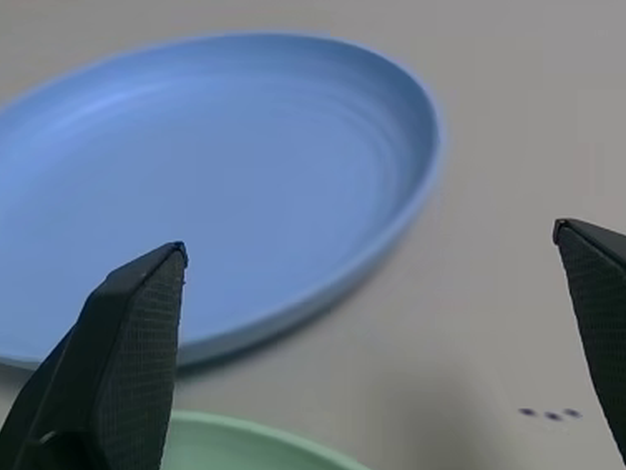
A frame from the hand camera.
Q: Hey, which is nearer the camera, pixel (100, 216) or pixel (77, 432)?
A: Pixel (77, 432)
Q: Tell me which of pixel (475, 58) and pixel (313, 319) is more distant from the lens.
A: Pixel (475, 58)
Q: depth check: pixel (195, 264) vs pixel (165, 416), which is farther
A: Pixel (195, 264)
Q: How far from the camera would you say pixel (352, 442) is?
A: Approximately 174 mm
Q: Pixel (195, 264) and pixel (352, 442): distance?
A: Approximately 87 mm
